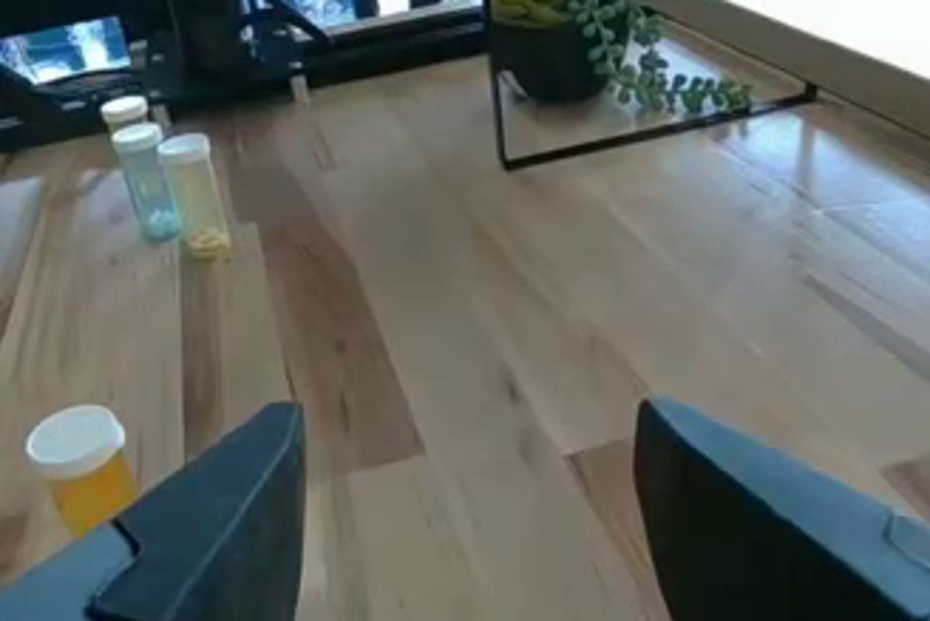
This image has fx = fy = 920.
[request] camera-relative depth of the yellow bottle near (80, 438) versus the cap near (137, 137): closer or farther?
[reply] Closer
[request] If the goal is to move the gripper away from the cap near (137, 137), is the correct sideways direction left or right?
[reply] Right
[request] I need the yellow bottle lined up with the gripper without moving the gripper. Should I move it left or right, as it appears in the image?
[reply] Right
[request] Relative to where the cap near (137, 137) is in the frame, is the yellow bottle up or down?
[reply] Down
